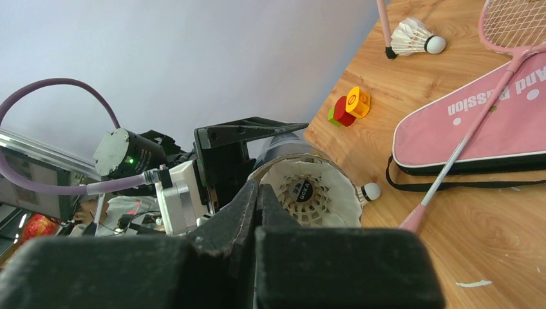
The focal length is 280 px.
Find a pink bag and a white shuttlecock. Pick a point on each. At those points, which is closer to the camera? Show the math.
Pink bag: pixel (505, 148), depth ~ 29.2 cm
White shuttlecock: pixel (414, 40), depth ~ 46.9 cm
Comparison: 29.2 < 46.9
Closer: pink bag
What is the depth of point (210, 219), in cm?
9.1
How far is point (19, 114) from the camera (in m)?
0.683
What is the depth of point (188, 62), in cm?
69.5
